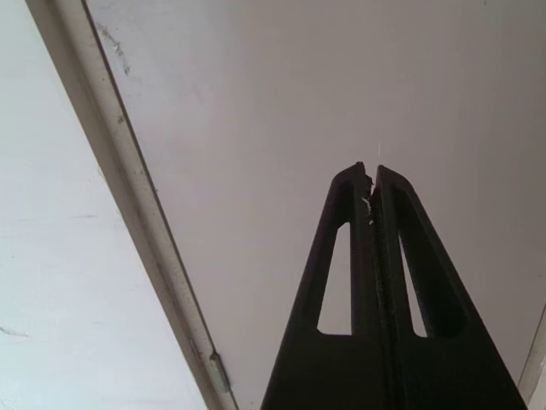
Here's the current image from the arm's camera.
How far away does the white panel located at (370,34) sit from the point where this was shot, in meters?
0.497 m
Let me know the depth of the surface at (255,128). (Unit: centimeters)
57.9 cm
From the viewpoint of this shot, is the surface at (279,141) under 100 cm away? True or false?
true
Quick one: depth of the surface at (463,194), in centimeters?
60.6 cm
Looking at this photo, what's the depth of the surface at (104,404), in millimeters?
937 mm
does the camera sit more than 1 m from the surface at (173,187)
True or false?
false
